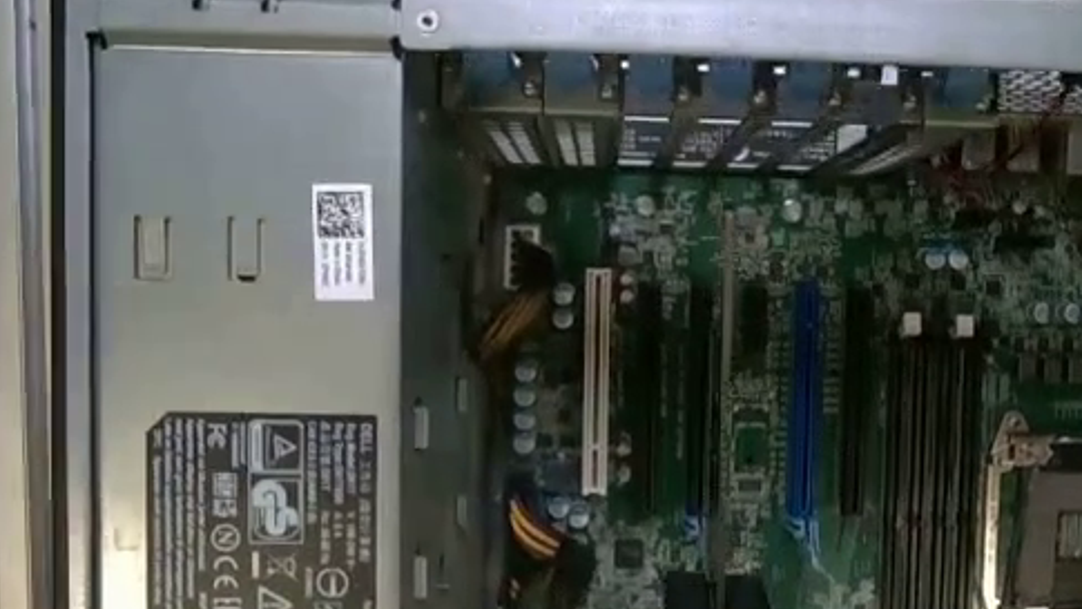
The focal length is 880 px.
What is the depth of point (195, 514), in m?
0.192
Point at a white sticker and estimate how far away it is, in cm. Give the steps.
Pixel: (344, 277)
Edge pixels: (342, 186), (345, 300)
Apparent span = sqrt((345 - 342)^2 + (300 - 186)^2) = 114 px
Actual span ≈ 2.5 cm
Depth = focal length * actual span / apparent span = 880 * 2.5 / 114 = 19.3 cm
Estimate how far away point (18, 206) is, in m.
0.342
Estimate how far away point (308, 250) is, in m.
0.192
